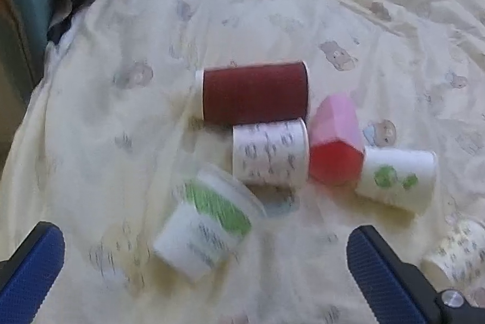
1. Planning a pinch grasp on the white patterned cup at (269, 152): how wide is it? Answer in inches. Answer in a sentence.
The white patterned cup at (269, 152) is approximately 2.9 inches in width.
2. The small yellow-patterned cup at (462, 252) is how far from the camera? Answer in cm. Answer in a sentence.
Relative to the camera, the small yellow-patterned cup at (462, 252) sits at a depth of 23.5 centimetres.
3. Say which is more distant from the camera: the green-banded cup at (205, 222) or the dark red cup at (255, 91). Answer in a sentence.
Of the pair the green-banded cup at (205, 222) and the dark red cup at (255, 91), the one farther out is the dark red cup.
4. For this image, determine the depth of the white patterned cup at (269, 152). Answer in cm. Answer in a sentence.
The white patterned cup at (269, 152) appears at a camera distance of 31.2 centimetres.
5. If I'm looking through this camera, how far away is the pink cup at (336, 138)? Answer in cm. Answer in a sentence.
In this image, the depth of the pink cup at (336, 138) is roughly 32.4 centimetres.
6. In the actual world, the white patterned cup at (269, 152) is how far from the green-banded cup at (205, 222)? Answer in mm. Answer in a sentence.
The distance of the white patterned cup at (269, 152) from the green-banded cup at (205, 222) is about 99 millimetres.
